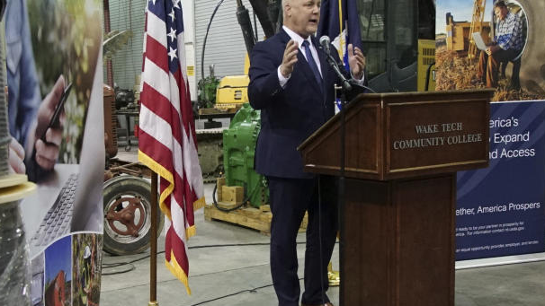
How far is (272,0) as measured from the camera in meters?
6.54

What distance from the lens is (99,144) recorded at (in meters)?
2.52

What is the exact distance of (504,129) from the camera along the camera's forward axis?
15.3ft

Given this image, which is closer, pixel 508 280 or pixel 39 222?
pixel 39 222

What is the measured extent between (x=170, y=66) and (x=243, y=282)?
172 cm

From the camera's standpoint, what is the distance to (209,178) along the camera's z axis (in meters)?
8.72

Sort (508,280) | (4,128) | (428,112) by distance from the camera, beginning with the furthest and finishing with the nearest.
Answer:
(508,280) > (428,112) > (4,128)

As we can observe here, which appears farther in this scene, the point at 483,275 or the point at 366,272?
the point at 483,275

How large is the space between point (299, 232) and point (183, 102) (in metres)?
2.63

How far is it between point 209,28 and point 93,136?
10.8 meters

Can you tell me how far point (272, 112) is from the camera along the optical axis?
337 centimetres

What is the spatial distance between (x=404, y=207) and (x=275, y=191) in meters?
0.74

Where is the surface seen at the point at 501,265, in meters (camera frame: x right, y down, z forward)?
(1.70, 0.83, 4.76)

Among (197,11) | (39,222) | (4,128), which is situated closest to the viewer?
(4,128)

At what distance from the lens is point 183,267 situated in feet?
11.4

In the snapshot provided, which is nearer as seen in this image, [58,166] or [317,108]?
[58,166]

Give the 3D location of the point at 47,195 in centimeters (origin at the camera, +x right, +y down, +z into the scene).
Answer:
(-77, 14, 218)

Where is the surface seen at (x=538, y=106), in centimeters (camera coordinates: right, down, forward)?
(198, -35, 471)

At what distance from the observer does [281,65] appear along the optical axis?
10.0ft

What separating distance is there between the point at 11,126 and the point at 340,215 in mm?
1441

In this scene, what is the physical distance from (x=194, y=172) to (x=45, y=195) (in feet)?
5.09

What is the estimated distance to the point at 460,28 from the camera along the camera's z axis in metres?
4.55

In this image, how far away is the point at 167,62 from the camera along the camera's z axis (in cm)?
346
